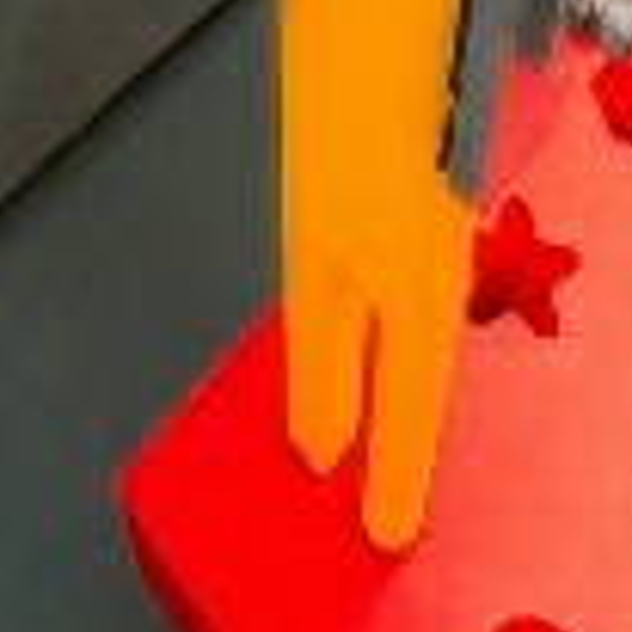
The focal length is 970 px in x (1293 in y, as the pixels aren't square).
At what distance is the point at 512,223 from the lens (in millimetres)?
295

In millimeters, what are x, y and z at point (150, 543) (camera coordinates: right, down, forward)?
(-43, 44, 254)

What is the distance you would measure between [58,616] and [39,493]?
0.102 feet

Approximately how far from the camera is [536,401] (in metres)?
0.266

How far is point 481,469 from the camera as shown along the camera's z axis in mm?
258

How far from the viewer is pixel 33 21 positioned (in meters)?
0.339

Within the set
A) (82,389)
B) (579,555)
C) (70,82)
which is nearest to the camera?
(579,555)

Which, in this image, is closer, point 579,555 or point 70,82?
point 579,555

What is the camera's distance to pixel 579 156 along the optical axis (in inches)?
11.81

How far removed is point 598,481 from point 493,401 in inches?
1.24

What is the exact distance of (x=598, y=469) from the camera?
259mm

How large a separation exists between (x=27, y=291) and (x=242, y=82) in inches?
4.04

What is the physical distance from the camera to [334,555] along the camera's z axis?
248 millimetres

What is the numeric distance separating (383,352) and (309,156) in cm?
3.4

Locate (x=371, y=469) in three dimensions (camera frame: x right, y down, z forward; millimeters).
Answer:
(12, 25, 216)

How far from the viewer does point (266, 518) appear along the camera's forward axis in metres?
0.252

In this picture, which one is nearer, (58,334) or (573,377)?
(573,377)

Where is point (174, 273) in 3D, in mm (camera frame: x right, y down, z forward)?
(-50, -12, 339)

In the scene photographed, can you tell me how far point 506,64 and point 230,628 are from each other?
6.13 inches

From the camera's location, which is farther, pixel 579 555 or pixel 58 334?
pixel 58 334

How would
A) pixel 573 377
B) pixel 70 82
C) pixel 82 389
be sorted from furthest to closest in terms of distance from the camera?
1. pixel 70 82
2. pixel 82 389
3. pixel 573 377

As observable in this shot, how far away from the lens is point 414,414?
193 millimetres

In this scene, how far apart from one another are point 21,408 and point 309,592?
0.124m
